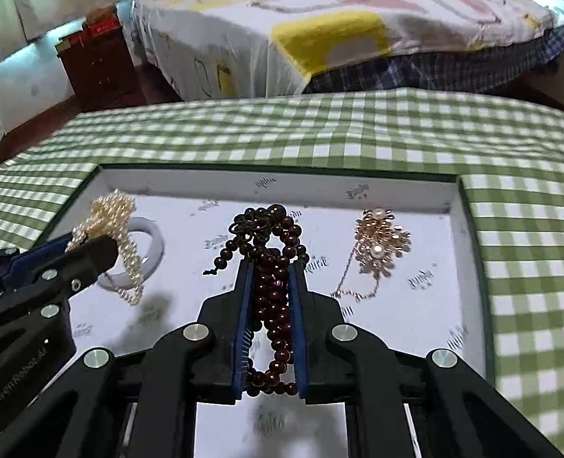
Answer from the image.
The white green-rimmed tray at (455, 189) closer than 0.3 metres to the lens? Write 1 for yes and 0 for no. 1
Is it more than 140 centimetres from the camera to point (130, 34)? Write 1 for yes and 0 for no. 1
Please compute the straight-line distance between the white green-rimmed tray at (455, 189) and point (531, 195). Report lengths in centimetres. 9.7 centimetres
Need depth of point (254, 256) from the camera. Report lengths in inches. 4.8 inches
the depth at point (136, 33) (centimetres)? 173.7 centimetres
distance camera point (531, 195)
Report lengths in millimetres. 226 millimetres
